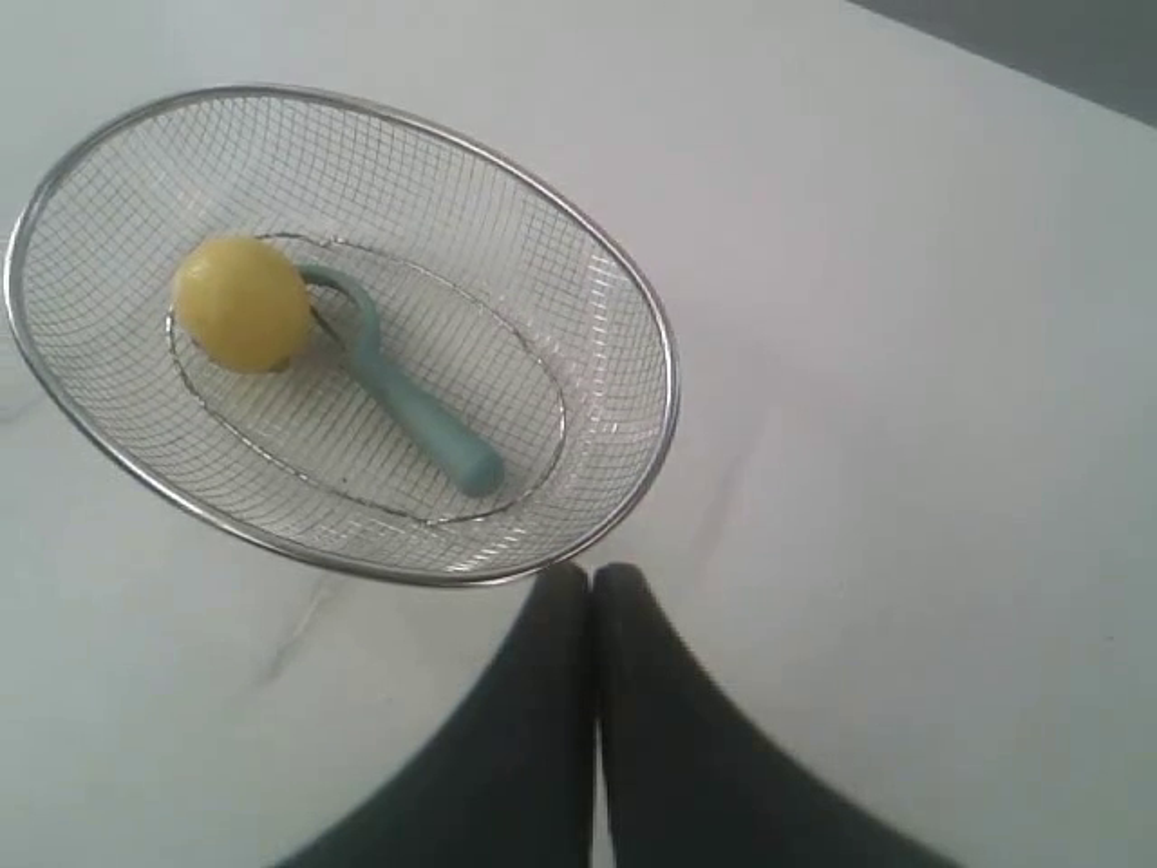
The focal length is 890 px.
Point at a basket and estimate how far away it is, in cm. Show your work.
Location: (615, 306)
Edges: (41, 182), (649, 486)
Size in the image = √((649 - 41)² + (486 - 182)²) = 680 px
Actual size ≈ 31.0 cm
Depth = focal length × actual size / size in the image = 890 × 31.0 / 680 = 40.6 cm
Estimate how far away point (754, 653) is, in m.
0.417
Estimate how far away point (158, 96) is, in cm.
52.0
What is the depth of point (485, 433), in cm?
44.9
